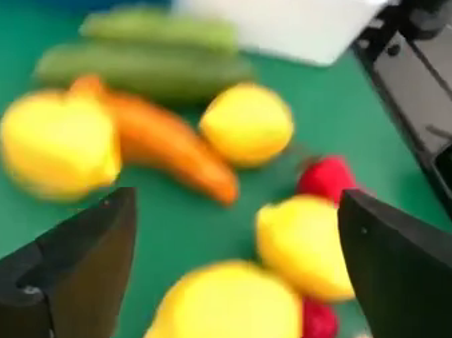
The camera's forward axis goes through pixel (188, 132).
- Estimate the offset from the camera to the lemons in centimetres, expressed along x right, y down, z forward.
= (-6.5, 0.5, 21.5)
- If the gripper's fingertips are the origin and the axes are the camera's (x right, y down, z forward), what are the carrot's coordinates in centimetres?
= (-2.5, -1.2, 14.4)
